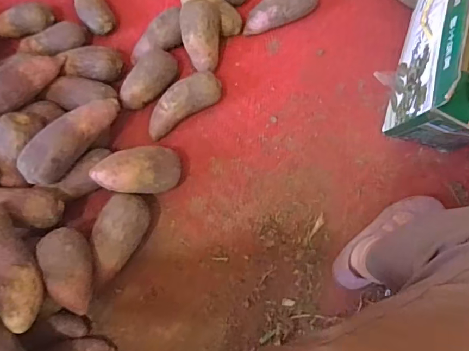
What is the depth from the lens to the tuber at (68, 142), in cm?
75.9
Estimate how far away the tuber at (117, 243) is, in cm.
75.6
